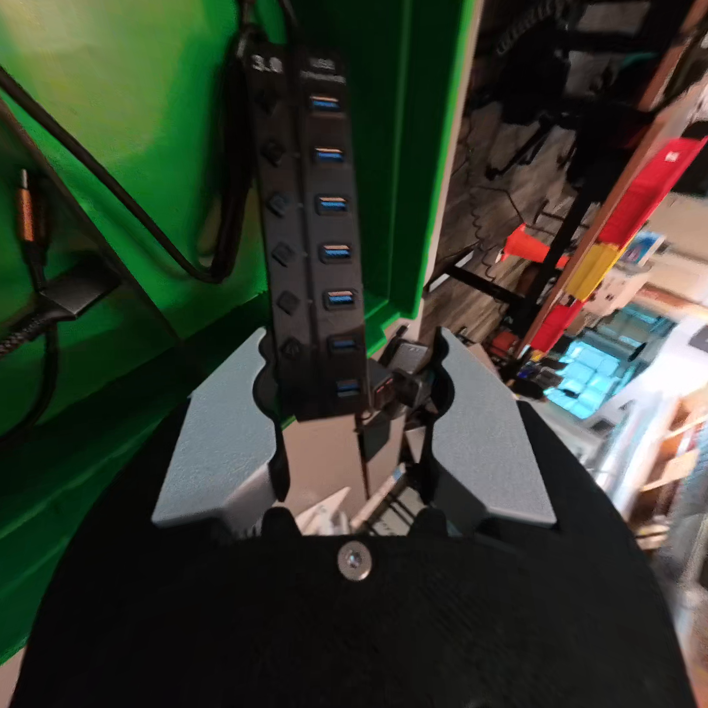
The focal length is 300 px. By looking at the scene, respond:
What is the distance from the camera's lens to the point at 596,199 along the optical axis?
117.0cm

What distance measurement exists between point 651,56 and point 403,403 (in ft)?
5.765

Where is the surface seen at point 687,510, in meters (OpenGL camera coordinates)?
(3.155, -1.477, -2.809)

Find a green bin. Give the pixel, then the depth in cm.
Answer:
(134, 115), 13.6 cm

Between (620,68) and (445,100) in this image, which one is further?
(620,68)

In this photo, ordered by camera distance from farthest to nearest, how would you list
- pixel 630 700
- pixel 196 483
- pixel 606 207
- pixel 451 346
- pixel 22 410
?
pixel 606 207 → pixel 22 410 → pixel 451 346 → pixel 196 483 → pixel 630 700

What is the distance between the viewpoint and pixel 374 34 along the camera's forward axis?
0.128m

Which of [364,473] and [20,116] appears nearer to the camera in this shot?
[20,116]

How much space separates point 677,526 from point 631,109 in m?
3.607

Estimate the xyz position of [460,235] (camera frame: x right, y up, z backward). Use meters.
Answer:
(0.754, 0.840, -2.104)

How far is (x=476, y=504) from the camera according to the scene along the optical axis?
0.205 feet

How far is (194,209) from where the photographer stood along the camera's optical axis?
0.174m

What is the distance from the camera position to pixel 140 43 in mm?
125

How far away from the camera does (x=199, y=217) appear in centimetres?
17.8

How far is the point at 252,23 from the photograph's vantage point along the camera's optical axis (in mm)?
142

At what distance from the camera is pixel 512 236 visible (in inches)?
111.37

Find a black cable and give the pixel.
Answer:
(153, 229)

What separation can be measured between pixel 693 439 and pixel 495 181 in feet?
16.759

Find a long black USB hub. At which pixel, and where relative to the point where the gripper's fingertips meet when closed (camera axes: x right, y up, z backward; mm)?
[318,237], offset (-17, 42, 9)

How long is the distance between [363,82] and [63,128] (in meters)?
0.133

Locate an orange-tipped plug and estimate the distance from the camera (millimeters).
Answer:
[27,207], 120 millimeters
